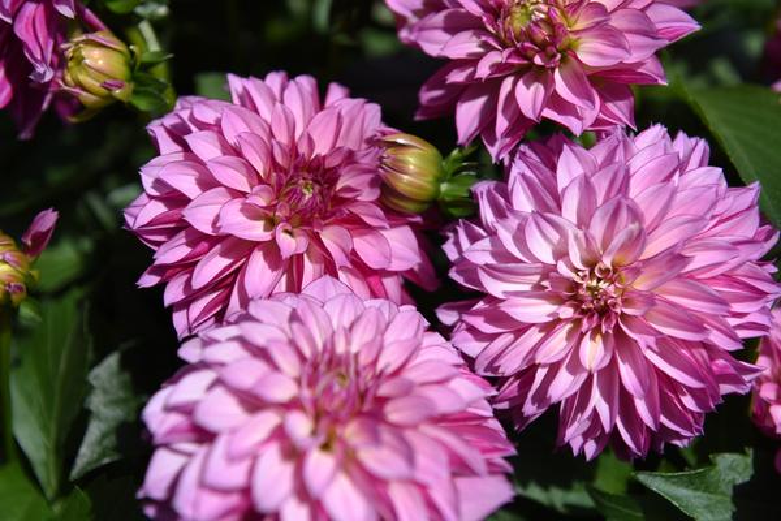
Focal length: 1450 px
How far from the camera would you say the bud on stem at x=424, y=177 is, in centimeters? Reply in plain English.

The bud on stem at x=424, y=177 sits 44.7 cm from the camera.

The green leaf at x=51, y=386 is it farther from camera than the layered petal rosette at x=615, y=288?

Yes.

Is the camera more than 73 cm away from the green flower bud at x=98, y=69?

No.

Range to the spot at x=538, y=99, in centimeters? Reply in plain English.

The depth of the spot at x=538, y=99 is 45.1 cm.

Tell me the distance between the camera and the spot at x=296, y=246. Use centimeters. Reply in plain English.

The range from the camera to the spot at x=296, y=246 is 43.9 cm.

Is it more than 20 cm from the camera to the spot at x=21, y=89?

Yes.

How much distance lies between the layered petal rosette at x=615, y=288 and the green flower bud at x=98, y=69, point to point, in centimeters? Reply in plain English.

The straight-line distance between the layered petal rosette at x=615, y=288 and the green flower bud at x=98, y=69 is 17.7 cm.

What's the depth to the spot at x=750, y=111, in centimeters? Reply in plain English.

The range from the camera to the spot at x=750, y=111 is 52.7 cm.

